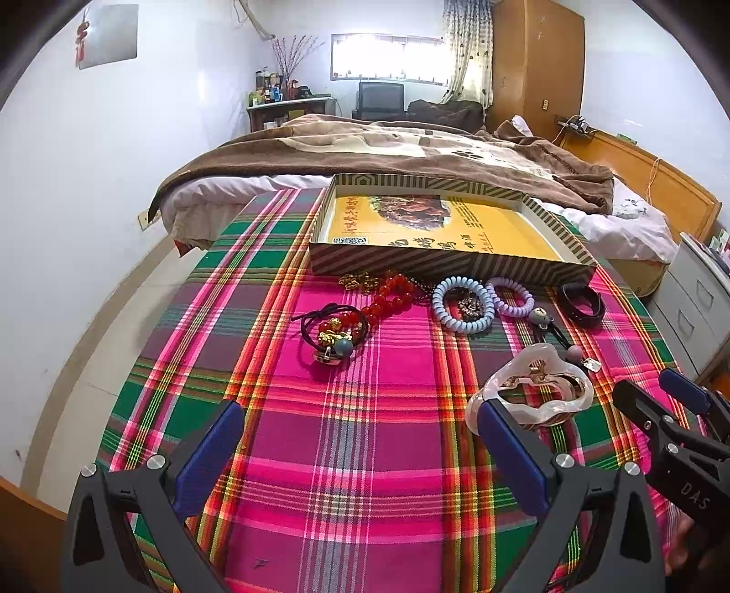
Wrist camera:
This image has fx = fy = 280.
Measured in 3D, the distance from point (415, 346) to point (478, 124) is 2658 millimetres.
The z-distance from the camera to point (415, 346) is 203 millimetres.
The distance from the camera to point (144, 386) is 166 millimetres.
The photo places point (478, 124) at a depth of 1909 millimetres.
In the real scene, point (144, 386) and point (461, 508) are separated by 234 millimetres, point to point.
